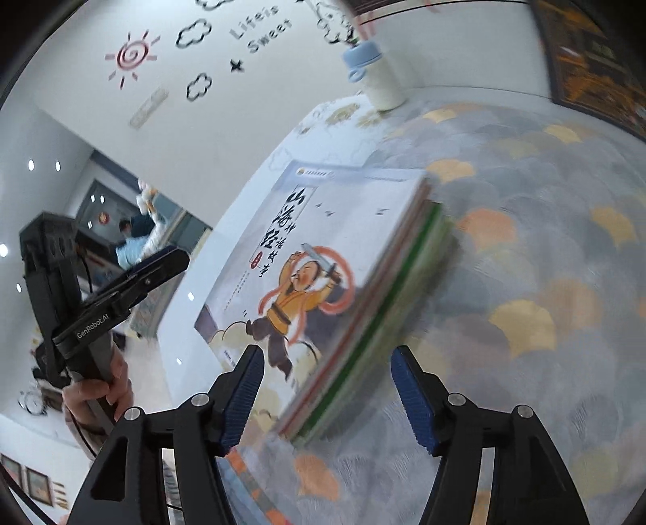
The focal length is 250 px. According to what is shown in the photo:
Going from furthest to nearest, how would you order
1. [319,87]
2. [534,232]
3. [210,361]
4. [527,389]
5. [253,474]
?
1. [319,87]
2. [210,361]
3. [253,474]
4. [534,232]
5. [527,389]

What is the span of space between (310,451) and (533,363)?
0.643 ft

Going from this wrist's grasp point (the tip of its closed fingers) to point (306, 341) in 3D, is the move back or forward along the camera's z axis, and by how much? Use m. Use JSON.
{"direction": "forward", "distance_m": 0.037}

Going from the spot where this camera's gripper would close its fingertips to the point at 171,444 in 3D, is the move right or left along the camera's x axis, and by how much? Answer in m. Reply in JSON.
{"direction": "left", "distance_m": 0.054}

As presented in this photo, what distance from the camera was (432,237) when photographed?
17.3 cm

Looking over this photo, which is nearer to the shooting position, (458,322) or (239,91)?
(458,322)

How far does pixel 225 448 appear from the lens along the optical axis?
2.46 inches

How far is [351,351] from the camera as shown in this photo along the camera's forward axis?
16.0 cm

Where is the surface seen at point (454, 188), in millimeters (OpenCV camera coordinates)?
(131, -100, 213)

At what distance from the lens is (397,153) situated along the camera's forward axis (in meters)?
0.28

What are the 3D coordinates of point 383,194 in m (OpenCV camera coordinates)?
(0.046, -0.073, 0.182)

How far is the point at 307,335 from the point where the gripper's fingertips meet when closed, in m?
0.04

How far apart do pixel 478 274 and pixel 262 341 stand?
0.18m

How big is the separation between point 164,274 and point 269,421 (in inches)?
5.30

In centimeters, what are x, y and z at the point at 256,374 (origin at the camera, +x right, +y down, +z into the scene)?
(-3.1, 3.9, 10.4)

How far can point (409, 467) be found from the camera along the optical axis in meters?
0.14

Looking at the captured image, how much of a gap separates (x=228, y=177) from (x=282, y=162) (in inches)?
38.01

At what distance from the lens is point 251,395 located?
9.6cm

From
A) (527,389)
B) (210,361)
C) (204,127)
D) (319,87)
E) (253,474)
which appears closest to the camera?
(527,389)

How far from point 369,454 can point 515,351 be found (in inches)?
5.26

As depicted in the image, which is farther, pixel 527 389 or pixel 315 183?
pixel 315 183

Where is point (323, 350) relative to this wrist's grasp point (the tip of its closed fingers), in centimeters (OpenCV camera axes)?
(-0.2, 0.4, 2.8)

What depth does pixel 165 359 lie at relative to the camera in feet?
1.49

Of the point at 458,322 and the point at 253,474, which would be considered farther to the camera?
the point at 253,474

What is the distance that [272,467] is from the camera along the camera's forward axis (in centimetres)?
20.1

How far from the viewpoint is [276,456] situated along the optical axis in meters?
0.20

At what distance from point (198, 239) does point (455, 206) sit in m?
1.55
